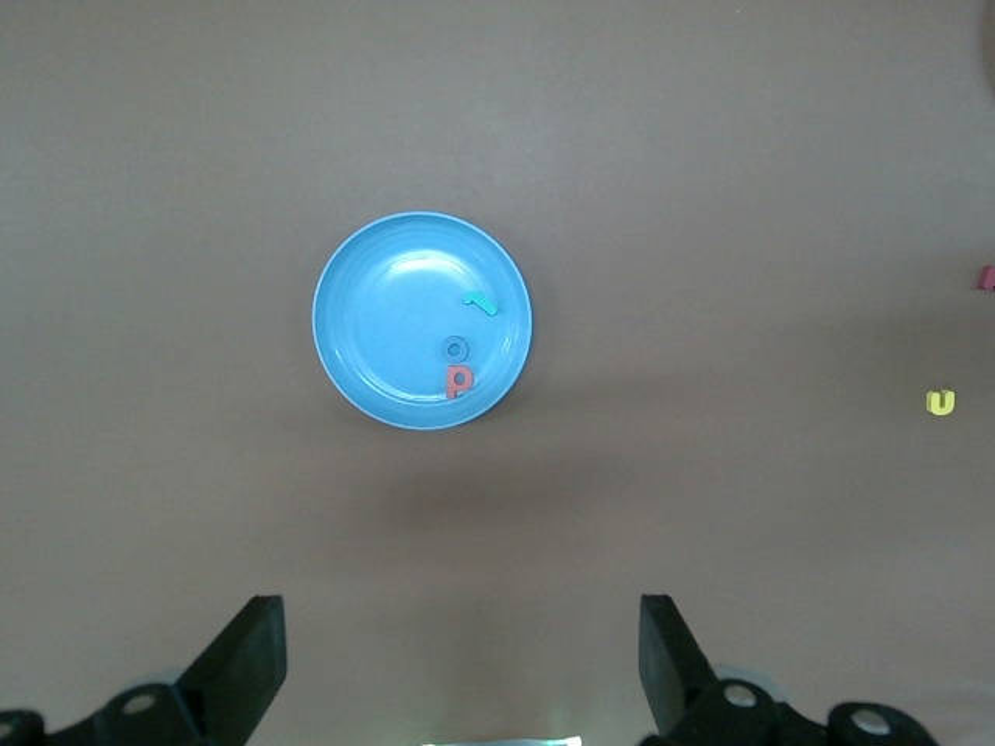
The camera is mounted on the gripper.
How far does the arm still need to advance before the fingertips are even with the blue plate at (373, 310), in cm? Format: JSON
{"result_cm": 40.4}
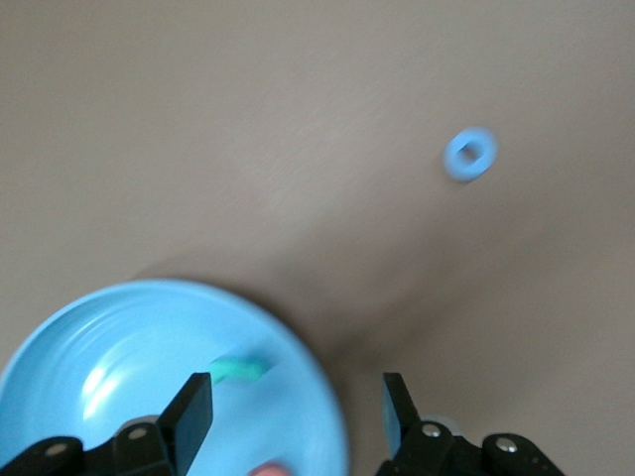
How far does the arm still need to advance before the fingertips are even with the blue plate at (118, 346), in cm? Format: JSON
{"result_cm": 6.0}
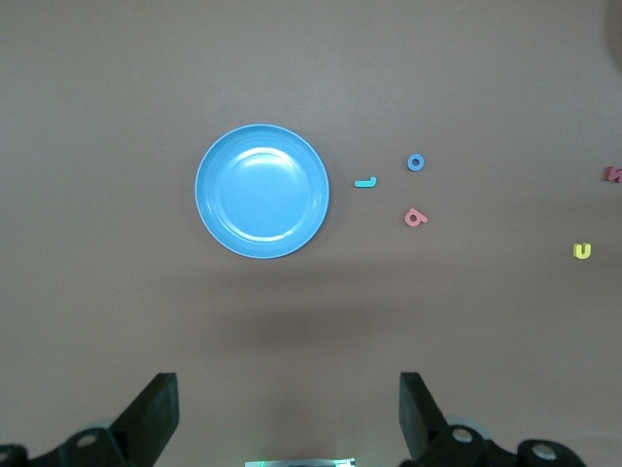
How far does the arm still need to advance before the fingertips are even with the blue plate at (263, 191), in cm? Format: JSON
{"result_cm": 42.0}
